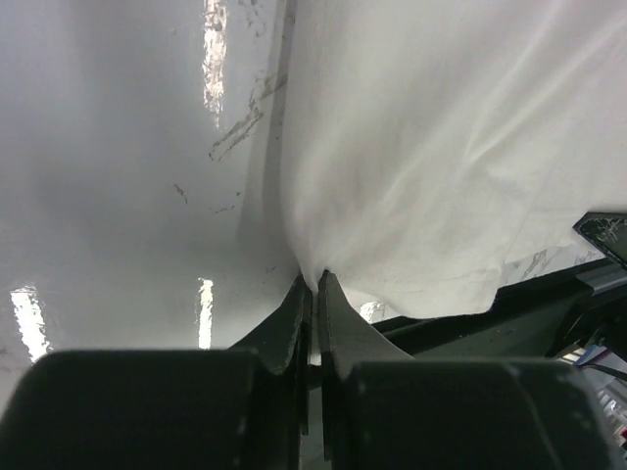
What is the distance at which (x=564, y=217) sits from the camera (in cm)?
22.1

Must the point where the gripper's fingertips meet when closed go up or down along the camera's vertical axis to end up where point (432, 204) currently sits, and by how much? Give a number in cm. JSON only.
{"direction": "up", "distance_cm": 3.2}

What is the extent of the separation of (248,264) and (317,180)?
0.038 meters

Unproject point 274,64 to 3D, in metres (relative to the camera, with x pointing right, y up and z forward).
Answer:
(-0.012, 0.045, 0.100)

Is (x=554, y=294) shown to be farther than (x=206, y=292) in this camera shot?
Yes

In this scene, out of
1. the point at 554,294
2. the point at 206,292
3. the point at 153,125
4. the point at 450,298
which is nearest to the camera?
the point at 153,125

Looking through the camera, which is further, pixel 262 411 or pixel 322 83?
pixel 322 83

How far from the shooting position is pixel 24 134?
8.2cm

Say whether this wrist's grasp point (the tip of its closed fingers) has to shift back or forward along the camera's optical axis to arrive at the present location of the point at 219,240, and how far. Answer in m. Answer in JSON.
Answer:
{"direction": "back", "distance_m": 0.028}

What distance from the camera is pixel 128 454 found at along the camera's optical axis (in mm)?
29

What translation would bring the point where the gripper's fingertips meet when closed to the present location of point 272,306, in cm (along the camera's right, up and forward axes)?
(-1.6, -0.9, 0.2)

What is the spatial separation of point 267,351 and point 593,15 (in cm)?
16.7

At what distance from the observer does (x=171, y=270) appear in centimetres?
11.9

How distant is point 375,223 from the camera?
0.147 meters

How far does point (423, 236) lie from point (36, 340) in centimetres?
14.0

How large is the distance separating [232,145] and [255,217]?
0.026 metres

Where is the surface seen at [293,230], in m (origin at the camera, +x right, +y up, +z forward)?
(-0.009, 0.002, 0.130)

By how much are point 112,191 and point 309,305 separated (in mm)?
61

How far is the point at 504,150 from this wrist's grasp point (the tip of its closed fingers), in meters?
0.097

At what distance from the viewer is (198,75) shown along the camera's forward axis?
0.092 m

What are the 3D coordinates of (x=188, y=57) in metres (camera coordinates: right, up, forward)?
(-0.030, 0.042, 0.089)

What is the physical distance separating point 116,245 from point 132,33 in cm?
5.5

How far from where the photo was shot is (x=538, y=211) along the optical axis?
20.5 centimetres

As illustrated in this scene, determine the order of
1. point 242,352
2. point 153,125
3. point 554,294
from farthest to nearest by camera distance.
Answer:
point 554,294, point 153,125, point 242,352

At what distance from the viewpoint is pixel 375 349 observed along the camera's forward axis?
7.9 cm

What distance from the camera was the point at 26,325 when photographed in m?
0.106

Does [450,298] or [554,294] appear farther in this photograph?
[554,294]
